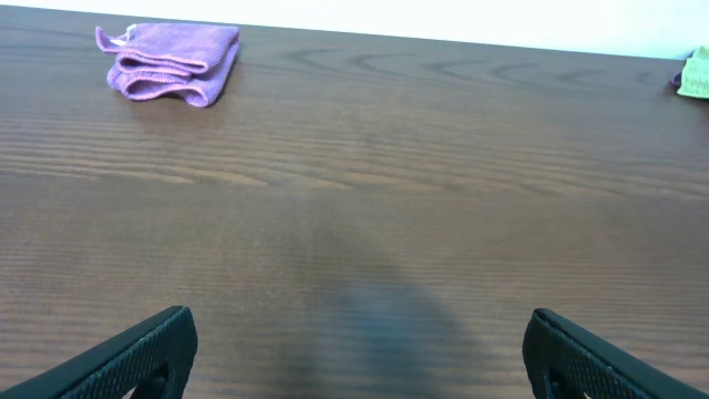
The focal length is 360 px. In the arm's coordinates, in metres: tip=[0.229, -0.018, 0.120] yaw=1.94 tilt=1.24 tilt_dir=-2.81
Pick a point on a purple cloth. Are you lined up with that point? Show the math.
Purple cloth: at (175, 57)
Where the gripper would land, going straight down: below the image
Error right in the image ≈ -0.179 m
Error up in the image ≈ 0.318 m
Image right, in the arm's axes = (cos(yaw), sin(yaw)) = (cos(1.94), sin(1.94)) = (-0.361, 0.933)
Image up, in the arm's axes = (-sin(yaw), cos(yaw)) = (-0.933, -0.361)
Move = error right · image right + error up · image up = -0.179 · (-0.361, 0.933) + 0.318 · (-0.933, -0.361) = (-0.232, -0.282) m
Target = tip + move = (0.229, -0.018) + (-0.232, -0.282) = (-0.003, -0.300) m
Length of the move = √((-0.232)² + (-0.282)²) = 0.365 m
Lined up (within 0.02 m)? 0.365 ≥ 0.02, so no
